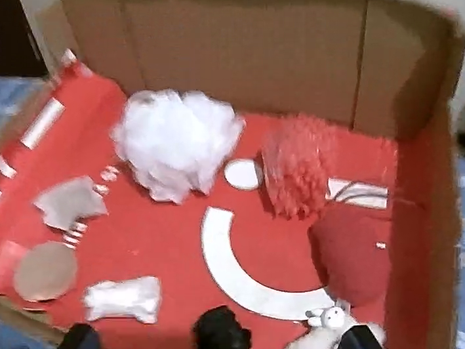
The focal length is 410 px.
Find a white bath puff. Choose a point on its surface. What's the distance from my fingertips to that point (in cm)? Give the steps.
Where the fingertips would meet: pixel (221, 337), depth ≈ 12.9 cm
White bath puff: pixel (180, 146), depth ≈ 29.0 cm
Forward = object depth - fingertip depth = 29.0 - 12.9 = 16.1 cm
Right of the fingertips ≈ -2.9 cm
Down from the fingertips ≈ -9.4 cm
Distance = √(forward² + right² + down²) = √(16.1² + (-2.9)² + (-9.4)²) = 18.9 cm
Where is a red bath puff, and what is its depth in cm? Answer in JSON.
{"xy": [297, 171], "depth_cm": 28.0}
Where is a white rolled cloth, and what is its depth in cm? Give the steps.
Location: (122, 298)
Opposite edges: (82, 300), (161, 300)
Span in the image = 161 - 82 = 79 px
Real span ≈ 5.3 cm
Depth = focal length × real span / span in the image = 410 × 5.3 / 79 = 27.5 cm
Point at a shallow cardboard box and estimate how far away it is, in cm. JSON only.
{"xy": [254, 31], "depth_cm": 30.8}
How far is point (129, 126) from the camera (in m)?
0.298
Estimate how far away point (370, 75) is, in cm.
30.0
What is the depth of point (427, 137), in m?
0.308
